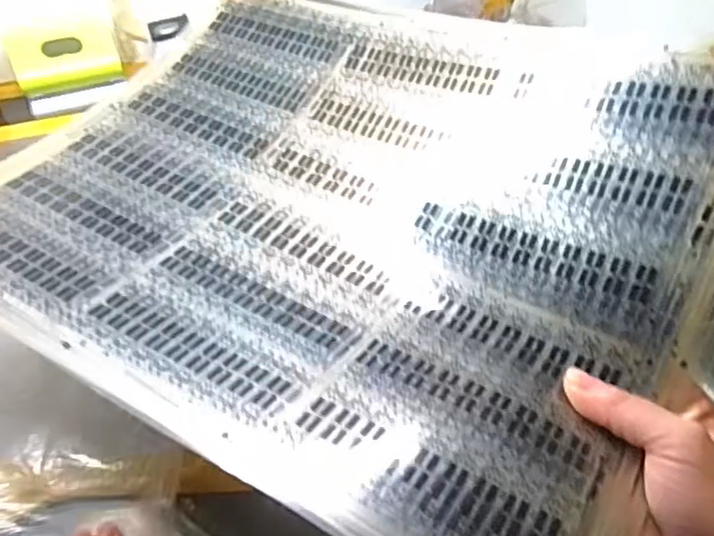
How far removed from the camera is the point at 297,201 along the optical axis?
0.387 m

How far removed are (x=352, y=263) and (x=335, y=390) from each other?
3.61 inches

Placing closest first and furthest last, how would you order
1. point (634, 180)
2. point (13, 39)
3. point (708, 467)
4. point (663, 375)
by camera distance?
point (708, 467) < point (663, 375) < point (634, 180) < point (13, 39)

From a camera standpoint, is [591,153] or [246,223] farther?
[246,223]

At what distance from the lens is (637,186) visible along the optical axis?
296 mm

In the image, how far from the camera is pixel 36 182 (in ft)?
1.348

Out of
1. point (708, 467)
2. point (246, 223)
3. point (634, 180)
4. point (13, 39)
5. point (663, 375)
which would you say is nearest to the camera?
point (708, 467)

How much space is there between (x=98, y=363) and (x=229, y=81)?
24.6 centimetres

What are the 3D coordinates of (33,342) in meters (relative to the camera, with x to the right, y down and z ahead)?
(-0.153, 0.036, 0.310)

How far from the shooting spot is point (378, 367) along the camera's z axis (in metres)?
0.293

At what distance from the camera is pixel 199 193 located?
0.399m

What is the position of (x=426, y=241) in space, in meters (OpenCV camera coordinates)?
(0.043, -0.015, 0.352)

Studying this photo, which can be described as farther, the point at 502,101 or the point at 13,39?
the point at 13,39

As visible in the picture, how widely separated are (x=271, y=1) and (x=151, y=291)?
0.272 meters

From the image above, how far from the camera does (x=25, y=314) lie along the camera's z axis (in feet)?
1.066

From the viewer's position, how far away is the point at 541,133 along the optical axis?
1.118 feet

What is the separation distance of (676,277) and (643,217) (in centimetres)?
3.5

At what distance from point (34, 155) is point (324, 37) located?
21.4cm

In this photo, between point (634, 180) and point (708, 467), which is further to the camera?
point (634, 180)

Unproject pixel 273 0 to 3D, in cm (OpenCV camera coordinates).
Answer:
(-6.2, -20.9, 49.2)

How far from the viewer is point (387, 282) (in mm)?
340

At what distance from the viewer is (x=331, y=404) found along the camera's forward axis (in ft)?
0.898

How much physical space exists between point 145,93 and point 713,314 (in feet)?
1.332
